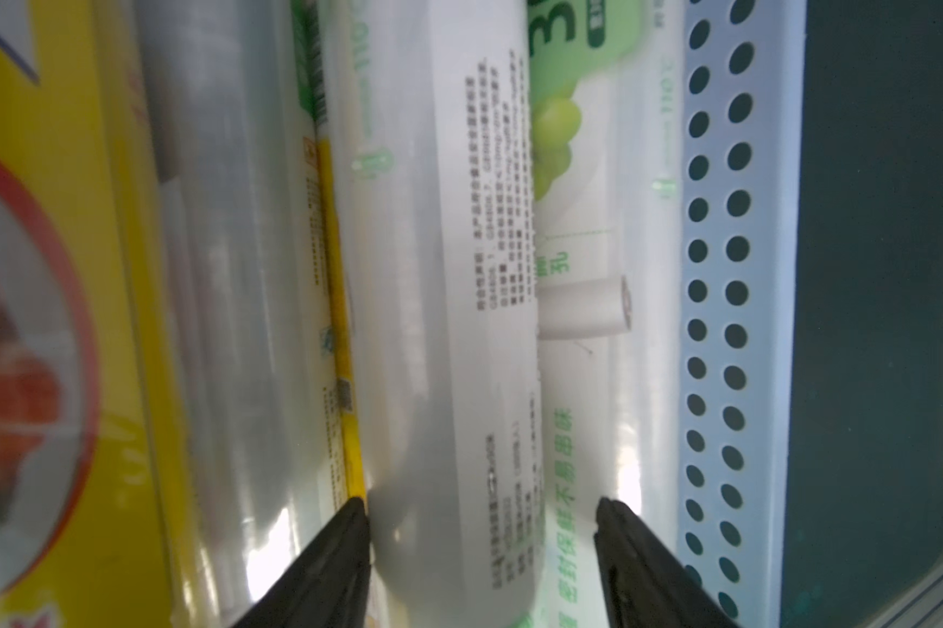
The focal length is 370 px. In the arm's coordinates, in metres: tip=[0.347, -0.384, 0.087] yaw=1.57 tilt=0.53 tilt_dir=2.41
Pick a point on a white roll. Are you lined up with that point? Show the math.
White roll: pixel (434, 281)
Where the gripper would land: (488, 522)
Gap right in the picture ≈ -0.016 m
Gap up in the picture ≈ 0.059 m
Picture right, in the arm's axes = (cos(yaw), sin(yaw)) = (cos(1.57), sin(1.57)) = (0.001, 1.000)
Picture up, in the arm's axes = (-sin(yaw), cos(yaw)) = (-1.000, 0.001)
Move = gap right × picture right + gap up × picture up = -0.016 × (0.001, 1.000) + 0.059 × (-1.000, 0.001) = (-0.059, -0.016) m
Target = tip + move = (0.347, -0.384) + (-0.059, -0.016) = (0.288, -0.400) m
Distance to move = √((-0.059)² + (-0.016)²) = 0.061 m
Lined up (within 0.02 m)? 0.061 ≥ 0.02, so no
